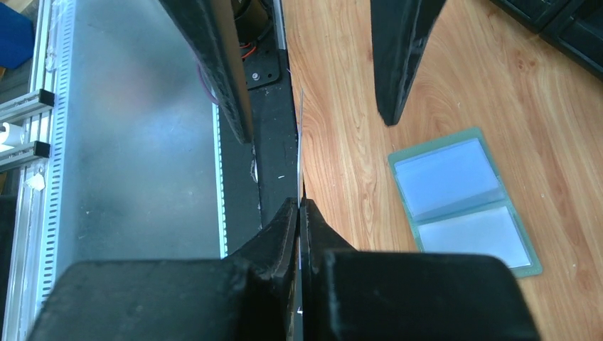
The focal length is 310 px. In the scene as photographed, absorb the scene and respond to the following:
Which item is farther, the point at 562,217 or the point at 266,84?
the point at 266,84

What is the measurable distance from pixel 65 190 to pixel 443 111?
64.4 centimetres

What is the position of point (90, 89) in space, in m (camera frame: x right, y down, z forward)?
(-0.407, -0.156, 0.591)

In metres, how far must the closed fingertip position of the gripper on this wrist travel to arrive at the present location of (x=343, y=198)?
0.237

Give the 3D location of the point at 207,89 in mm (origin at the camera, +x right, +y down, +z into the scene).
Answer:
(-143, -125, 482)

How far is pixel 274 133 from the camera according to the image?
42.6 centimetres

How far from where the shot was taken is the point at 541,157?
1.025ft

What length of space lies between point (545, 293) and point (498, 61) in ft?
0.818

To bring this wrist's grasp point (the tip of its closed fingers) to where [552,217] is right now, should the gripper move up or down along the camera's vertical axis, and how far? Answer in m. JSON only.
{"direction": "down", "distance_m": 0.031}

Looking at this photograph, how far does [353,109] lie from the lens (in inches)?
15.55

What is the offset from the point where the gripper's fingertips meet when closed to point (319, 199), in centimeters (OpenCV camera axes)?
(3.3, 2.1, 23.9)

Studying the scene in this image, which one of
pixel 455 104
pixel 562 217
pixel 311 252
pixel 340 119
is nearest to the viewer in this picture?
pixel 311 252

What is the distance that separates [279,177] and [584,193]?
12.82 inches

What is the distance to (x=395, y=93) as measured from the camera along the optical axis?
0.365ft

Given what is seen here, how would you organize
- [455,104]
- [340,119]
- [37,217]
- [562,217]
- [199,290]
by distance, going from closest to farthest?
[199,290] → [562,217] → [455,104] → [340,119] → [37,217]

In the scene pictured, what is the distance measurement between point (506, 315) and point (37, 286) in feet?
2.397

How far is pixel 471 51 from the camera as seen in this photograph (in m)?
0.358

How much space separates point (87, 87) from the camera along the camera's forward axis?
0.596m

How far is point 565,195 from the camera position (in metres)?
0.300

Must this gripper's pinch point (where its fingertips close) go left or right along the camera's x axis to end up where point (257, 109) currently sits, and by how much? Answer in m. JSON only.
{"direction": "left", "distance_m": 0.053}

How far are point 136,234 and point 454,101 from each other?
0.490 metres

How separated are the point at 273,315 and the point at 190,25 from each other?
0.255 feet

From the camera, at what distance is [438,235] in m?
0.326

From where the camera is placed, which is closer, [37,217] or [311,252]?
[311,252]

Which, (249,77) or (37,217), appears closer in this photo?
(249,77)

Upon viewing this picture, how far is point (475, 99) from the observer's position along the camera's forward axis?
346 millimetres

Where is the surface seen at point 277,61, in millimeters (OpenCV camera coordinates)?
(-30, -155, 440)
